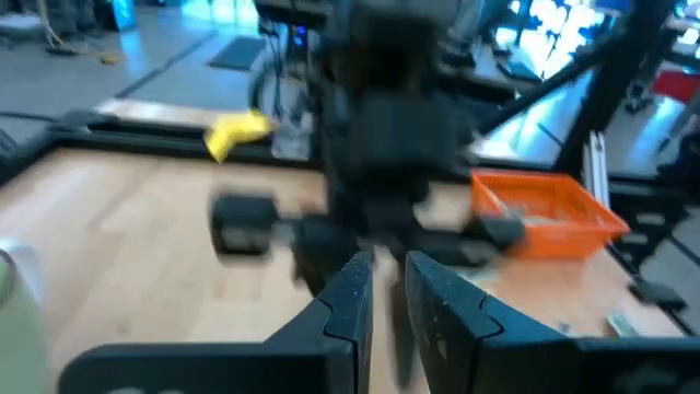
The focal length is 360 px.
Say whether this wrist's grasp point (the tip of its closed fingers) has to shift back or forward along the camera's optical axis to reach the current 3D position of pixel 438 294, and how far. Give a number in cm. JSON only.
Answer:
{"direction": "back", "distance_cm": 3.3}

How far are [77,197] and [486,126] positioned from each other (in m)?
0.511

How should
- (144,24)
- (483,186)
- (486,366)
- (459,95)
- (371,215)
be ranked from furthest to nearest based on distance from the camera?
(144,24), (459,95), (483,186), (371,215), (486,366)

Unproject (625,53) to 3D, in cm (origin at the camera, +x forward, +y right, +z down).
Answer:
(43.7, 34.0, -18.4)

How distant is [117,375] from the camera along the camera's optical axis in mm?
36

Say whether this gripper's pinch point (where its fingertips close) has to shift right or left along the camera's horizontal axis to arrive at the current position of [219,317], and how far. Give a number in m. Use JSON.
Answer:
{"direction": "left", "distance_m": 0.122}

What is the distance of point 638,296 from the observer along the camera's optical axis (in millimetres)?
383

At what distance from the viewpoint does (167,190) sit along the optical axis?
42.6 centimetres

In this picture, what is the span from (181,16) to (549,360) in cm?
625.7

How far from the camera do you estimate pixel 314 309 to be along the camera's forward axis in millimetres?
70

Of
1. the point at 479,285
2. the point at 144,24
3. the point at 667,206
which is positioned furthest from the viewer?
the point at 144,24

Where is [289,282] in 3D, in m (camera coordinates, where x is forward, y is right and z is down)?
(0.336, -0.060, 0.078)

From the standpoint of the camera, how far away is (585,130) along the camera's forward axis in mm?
499

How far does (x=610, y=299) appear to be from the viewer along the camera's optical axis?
1.237 ft

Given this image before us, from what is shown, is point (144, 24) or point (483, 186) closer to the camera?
point (483, 186)

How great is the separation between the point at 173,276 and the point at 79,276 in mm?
77

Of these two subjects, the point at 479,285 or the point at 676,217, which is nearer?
the point at 479,285

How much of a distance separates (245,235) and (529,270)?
0.340m

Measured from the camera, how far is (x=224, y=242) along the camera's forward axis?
0.186m

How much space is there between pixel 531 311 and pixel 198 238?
345mm

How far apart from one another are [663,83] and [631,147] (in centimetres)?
101.2

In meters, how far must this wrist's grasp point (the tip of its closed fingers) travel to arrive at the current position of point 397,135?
0.071

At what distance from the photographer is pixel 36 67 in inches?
116.47

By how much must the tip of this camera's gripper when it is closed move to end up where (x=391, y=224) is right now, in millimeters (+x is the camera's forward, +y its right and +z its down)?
(85, 11, -6)

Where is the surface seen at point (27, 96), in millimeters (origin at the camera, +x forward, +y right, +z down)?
(2509, -2324, -743)

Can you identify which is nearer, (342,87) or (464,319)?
(464,319)

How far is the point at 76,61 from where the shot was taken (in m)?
3.201
